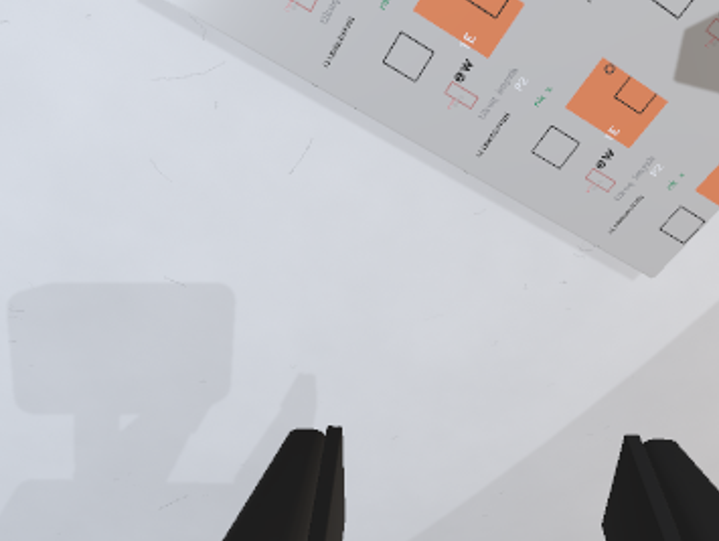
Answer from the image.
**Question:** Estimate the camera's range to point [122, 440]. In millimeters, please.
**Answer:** Its depth is about 385mm.

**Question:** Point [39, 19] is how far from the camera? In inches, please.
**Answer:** 10.1in.

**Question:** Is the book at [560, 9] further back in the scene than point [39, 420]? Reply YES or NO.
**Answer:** NO.

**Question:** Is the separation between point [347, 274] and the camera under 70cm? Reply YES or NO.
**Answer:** YES.

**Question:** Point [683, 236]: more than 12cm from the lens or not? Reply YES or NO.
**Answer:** YES.

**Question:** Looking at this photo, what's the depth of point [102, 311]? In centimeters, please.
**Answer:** It's roughly 33.5cm from the lens.

